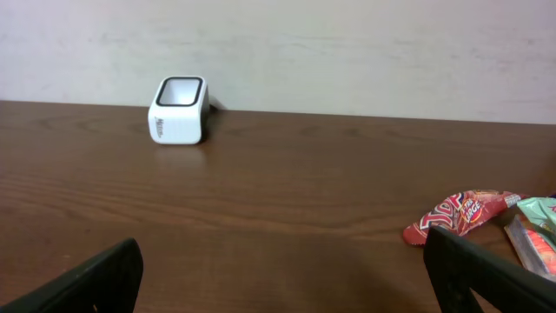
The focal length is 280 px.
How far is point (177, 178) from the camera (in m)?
0.41
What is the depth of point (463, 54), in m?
0.53
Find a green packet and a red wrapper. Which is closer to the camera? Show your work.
Green packet: pixel (537, 208), depth ≈ 27.4 cm
Red wrapper: pixel (467, 208), depth ≈ 32.2 cm
Depths: 27.4 < 32.2
Closer to the camera: green packet
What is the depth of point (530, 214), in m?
0.28
